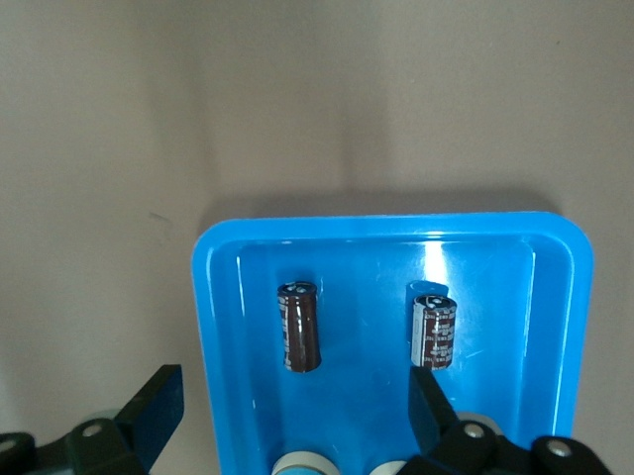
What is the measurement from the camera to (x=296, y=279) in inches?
11.56

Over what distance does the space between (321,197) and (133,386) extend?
241mm

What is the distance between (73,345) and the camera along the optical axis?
0.34 meters

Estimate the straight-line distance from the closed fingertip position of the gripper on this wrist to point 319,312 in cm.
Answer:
13.5

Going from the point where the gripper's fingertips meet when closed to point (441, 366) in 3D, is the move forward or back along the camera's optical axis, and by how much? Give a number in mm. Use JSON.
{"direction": "forward", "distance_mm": 101}

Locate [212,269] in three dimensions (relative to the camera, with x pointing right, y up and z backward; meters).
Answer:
(-0.076, -0.020, -0.271)

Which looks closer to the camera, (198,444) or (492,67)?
(492,67)

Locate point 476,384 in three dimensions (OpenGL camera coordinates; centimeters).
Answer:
(12.2, -11.1, -29.7)

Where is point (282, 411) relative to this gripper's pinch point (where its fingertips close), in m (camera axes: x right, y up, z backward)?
(-0.021, -0.081, -0.159)

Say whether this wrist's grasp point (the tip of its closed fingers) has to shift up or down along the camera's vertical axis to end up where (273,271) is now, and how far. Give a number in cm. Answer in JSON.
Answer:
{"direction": "up", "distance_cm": 3.9}

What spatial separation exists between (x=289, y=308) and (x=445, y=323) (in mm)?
106

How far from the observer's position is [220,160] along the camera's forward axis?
281mm

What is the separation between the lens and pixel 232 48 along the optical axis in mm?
260

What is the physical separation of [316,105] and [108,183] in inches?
6.78

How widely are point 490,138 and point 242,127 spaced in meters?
0.17

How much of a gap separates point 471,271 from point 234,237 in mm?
169

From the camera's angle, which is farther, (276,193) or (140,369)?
(140,369)

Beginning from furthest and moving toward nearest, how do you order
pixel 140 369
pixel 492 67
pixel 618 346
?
1. pixel 140 369
2. pixel 618 346
3. pixel 492 67

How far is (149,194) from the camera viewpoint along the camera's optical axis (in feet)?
0.97

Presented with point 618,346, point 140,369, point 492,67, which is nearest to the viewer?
point 492,67

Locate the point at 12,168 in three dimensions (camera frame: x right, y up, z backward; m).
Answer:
(-0.245, 0.058, -0.303)

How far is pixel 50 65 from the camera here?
0.28m

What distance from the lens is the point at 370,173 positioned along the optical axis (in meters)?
0.27

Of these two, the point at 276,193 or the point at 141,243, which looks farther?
the point at 141,243

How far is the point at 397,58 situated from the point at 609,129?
144 millimetres

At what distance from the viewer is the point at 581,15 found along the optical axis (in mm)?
232

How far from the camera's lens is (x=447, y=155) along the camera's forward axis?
0.26 m
